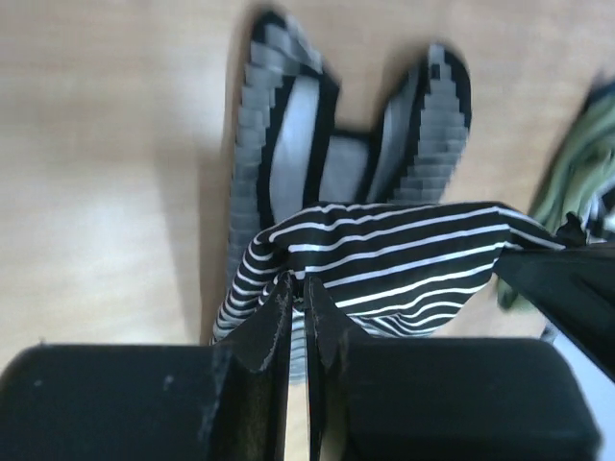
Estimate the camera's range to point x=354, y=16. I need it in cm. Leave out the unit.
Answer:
19.7
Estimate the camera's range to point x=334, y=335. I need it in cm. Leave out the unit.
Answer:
8.4
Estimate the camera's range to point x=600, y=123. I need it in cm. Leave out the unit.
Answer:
34.8
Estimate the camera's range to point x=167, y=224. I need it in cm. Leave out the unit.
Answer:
19.6
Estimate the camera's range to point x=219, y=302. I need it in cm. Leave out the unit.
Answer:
23.8
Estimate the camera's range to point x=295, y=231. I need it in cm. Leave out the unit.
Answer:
16.3
